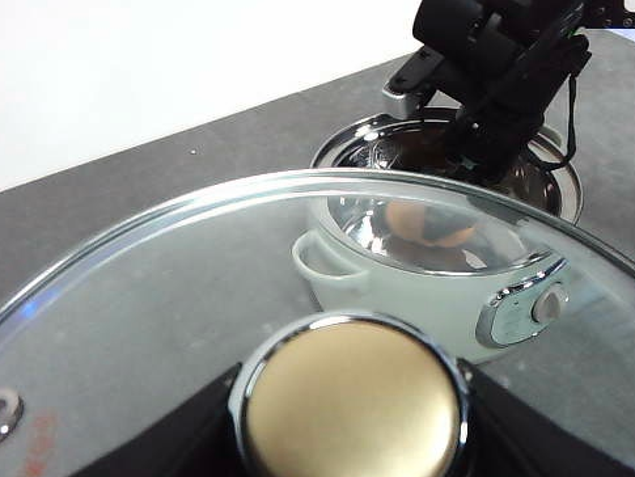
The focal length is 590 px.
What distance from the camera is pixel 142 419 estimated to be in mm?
157

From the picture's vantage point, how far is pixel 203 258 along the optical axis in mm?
189

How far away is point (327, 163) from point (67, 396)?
15.68 inches

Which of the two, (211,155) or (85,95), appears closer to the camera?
(85,95)

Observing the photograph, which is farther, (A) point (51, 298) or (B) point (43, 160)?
(B) point (43, 160)

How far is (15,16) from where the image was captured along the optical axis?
0.66 meters

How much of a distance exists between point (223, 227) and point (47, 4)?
59.9cm

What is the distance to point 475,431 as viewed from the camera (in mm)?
104

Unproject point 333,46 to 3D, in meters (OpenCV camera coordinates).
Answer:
(0.025, -0.293, 0.920)

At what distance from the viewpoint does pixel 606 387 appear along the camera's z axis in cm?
18.1

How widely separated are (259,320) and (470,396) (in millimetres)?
86

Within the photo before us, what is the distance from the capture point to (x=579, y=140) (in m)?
0.79

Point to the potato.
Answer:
(413, 219)

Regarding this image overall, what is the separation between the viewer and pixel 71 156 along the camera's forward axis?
31.07 inches

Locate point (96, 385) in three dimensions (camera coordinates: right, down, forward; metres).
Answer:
(-0.059, 0.040, 0.163)

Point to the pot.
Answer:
[360, 271]

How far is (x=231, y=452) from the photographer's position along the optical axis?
0.11 metres

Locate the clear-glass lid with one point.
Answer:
(117, 299)

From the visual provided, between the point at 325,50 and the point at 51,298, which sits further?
the point at 325,50

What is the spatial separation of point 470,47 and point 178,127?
53.5 cm
